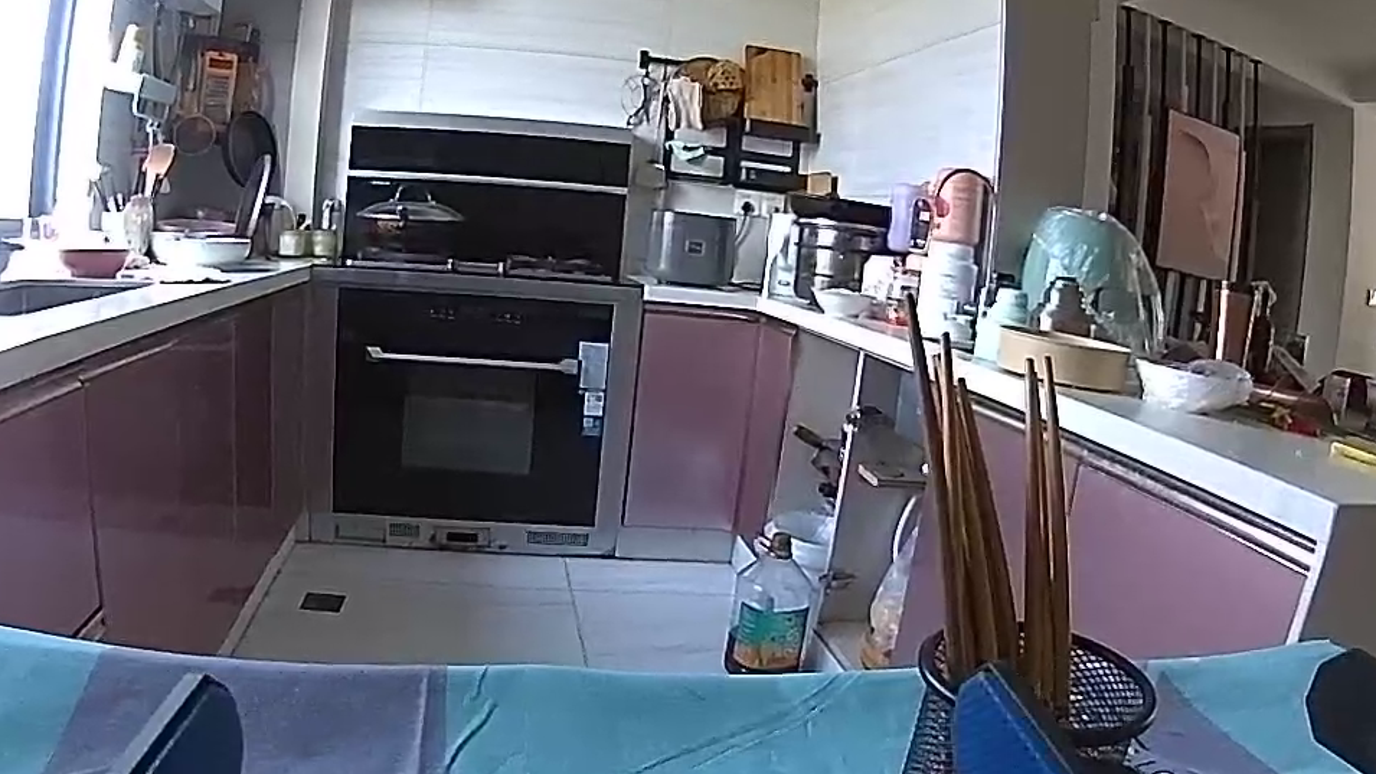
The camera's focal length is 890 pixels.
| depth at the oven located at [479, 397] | 2.5 m |
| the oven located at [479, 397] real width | 0.8 m |
